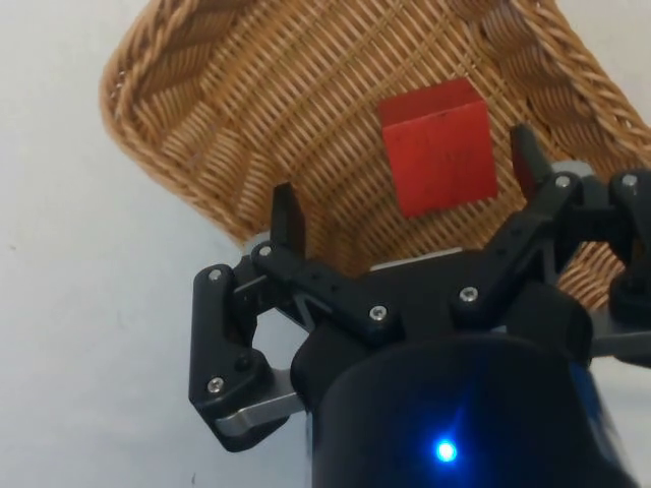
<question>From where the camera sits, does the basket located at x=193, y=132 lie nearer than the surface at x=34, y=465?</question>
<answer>Yes.</answer>
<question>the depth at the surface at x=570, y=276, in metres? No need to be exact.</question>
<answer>Approximately 0.39 m.</answer>
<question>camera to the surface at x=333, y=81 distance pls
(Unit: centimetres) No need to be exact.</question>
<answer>Approximately 34 cm.</answer>
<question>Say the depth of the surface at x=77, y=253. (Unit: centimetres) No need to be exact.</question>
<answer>Approximately 42 cm.</answer>
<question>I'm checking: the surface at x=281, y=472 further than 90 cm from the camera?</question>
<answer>No.</answer>
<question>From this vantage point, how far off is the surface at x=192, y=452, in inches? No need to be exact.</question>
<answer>Approximately 20 in.</answer>
